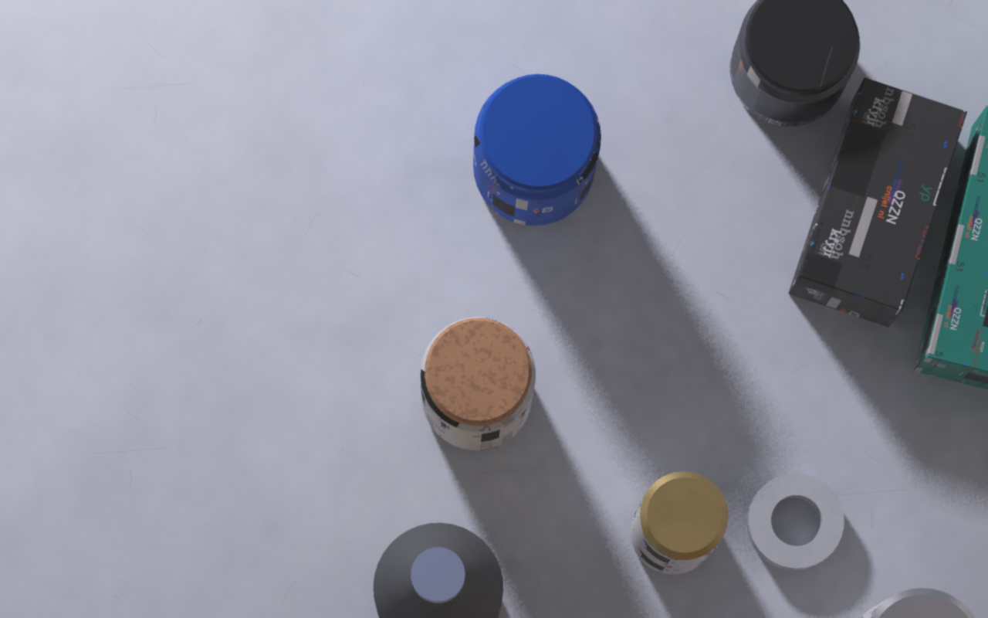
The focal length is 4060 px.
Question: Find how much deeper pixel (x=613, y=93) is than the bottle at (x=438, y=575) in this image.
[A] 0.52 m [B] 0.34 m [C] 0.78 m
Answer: [B] 0.34 m

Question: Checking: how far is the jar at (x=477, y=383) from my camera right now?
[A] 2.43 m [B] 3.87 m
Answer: [A] 2.43 m

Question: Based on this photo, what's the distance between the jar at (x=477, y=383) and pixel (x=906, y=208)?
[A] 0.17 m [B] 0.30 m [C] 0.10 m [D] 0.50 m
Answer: [B] 0.30 m

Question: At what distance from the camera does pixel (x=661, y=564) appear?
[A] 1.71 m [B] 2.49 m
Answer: [B] 2.49 m

